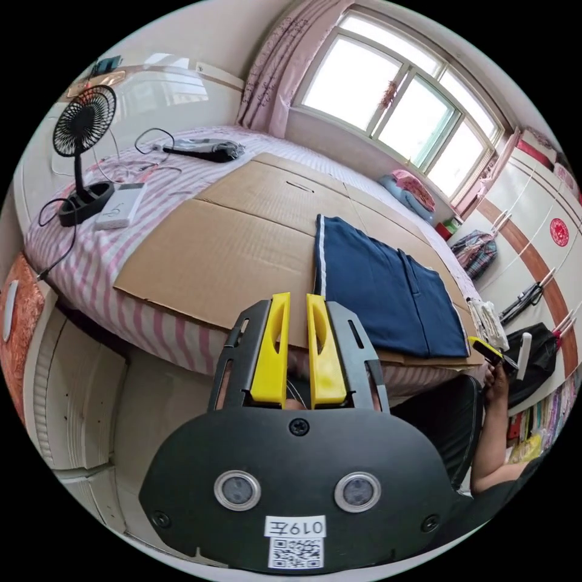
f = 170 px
<question>Could you estimate how far pixel (249, 153) is from the camera?</question>
<answer>107.3 cm.</answer>
<question>Could you estimate how far pixel (384, 186) is from the camera?</question>
<answer>245.1 cm.</answer>
<question>Could you estimate how far pixel (151, 255) is from the camera?</question>
<answer>31.2 cm.</answer>
<question>Could you estimate how far pixel (167, 260) is from the camera?</question>
<answer>32.3 cm.</answer>
<question>Could you estimate how far pixel (203, 265) is from the camera?</question>
<answer>35.2 cm.</answer>
<question>Could you estimate how far pixel (285, 145) is from the camera?</question>
<answer>182.9 cm.</answer>
<question>Distance from pixel (167, 260) to pixel (285, 145)?</question>
<answer>251.2 cm.</answer>
